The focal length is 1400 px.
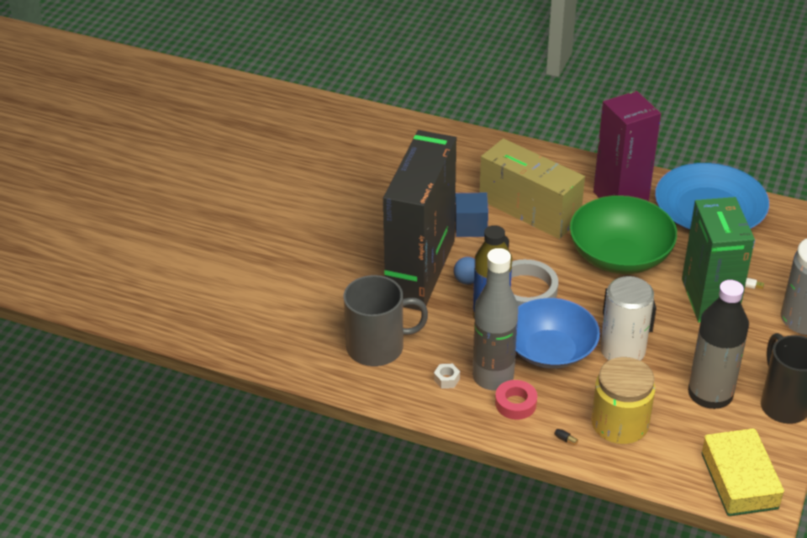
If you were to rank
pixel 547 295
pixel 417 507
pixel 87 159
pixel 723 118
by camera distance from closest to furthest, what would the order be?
pixel 547 295
pixel 87 159
pixel 417 507
pixel 723 118

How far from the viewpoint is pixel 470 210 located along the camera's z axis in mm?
2228

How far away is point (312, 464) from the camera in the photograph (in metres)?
3.098

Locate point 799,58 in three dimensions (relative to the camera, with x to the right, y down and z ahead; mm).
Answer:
(1198, -638, 4254)

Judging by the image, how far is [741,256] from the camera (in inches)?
79.69

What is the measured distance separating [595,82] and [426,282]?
2.207 metres

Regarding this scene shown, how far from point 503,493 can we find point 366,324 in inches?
45.30

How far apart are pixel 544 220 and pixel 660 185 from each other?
0.710 feet

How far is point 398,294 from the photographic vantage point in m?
2.028

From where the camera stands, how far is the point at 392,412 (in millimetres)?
1980

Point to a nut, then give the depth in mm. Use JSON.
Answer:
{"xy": [444, 380], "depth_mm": 2002}

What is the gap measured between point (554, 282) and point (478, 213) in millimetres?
177

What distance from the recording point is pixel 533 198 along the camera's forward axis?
2.238m

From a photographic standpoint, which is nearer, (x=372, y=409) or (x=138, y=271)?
(x=372, y=409)

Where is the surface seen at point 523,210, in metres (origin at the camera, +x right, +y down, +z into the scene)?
(0.194, -0.094, 2.269)

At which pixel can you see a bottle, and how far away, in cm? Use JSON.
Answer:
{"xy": [719, 349], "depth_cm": 190.0}

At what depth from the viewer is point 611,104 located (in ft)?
7.233

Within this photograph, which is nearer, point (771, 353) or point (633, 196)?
point (771, 353)

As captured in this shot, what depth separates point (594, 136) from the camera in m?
3.974
